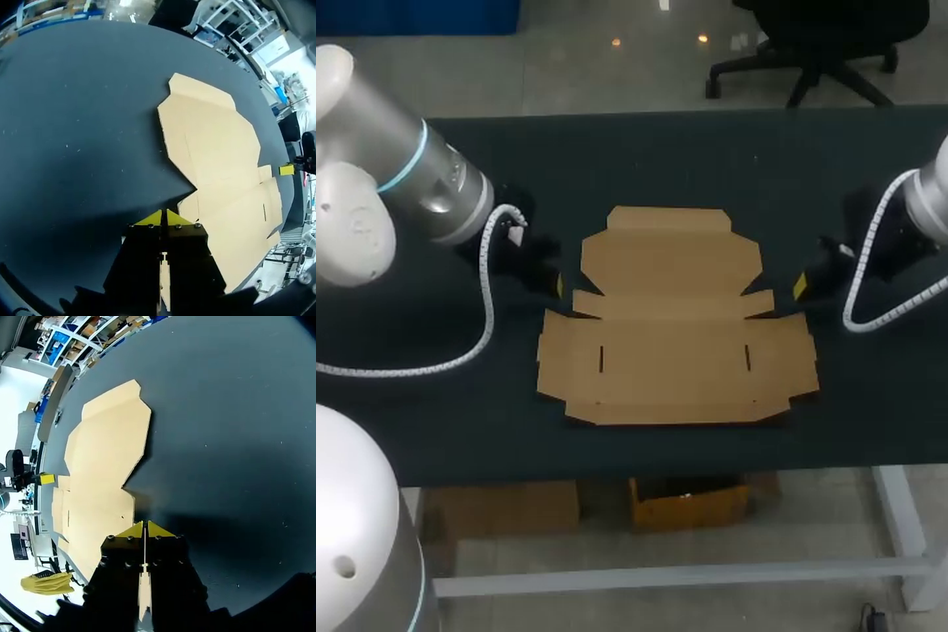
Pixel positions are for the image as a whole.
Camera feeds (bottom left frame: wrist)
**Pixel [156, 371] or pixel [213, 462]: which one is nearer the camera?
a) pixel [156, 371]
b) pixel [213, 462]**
b)

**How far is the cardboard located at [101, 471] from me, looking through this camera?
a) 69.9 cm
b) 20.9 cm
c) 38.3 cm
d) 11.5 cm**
b)

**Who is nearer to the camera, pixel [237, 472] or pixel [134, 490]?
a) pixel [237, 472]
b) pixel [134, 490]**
a)

